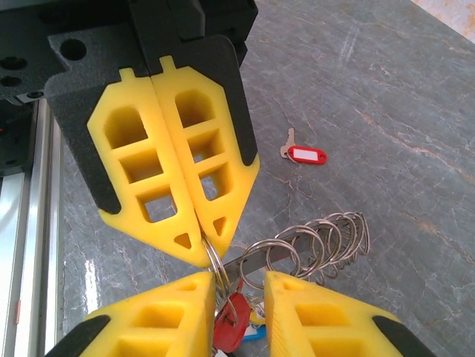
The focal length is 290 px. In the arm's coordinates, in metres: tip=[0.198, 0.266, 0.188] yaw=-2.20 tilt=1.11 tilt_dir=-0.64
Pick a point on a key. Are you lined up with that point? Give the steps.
Key: pixel (291, 141)
Where the gripper would land if lowered vertically: (233, 352)
Gap right in the image ≈ 0.070 m
Gap up in the image ≈ 0.230 m
Image right, in the arm's axes = (cos(yaw), sin(yaw)) = (cos(-2.20), sin(-2.20)) = (-0.589, -0.808)
Image up, in the arm's axes = (-sin(yaw), cos(yaw)) = (0.808, -0.589)
Move = gap right · image right + gap up · image up = 0.070 · (-0.589, -0.808) + 0.230 · (0.808, -0.589) = (0.145, -0.192) m
Goal = tip + move = (0.198, 0.266) + (0.145, -0.192) = (0.343, 0.074) m
Distance to move = √(0.145² + (-0.192)²) = 0.241 m
Lined up (within 0.02 m)? 0.241 ≥ 0.02, so no
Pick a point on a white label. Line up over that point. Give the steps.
White label: pixel (299, 154)
Where the gripper would land if lowered vertically: (233, 352)
Gap right in the image ≈ 0.076 m
Gap up in the image ≈ 0.206 m
Image right, in the arm's axes = (cos(yaw), sin(yaw)) = (cos(-2.20), sin(-2.20)) = (-0.589, -0.808)
Image up, in the arm's axes = (-sin(yaw), cos(yaw)) = (0.808, -0.589)
Move = gap right · image right + gap up · image up = 0.076 · (-0.589, -0.808) + 0.206 · (0.808, -0.589) = (0.122, -0.183) m
Goal = tip + move = (0.198, 0.266) + (0.122, -0.183) = (0.320, 0.083) m
Distance to move = √(0.122² + (-0.183)²) = 0.220 m
Lined up already (within 0.02 m)? 0.220 ≥ 0.02, so no
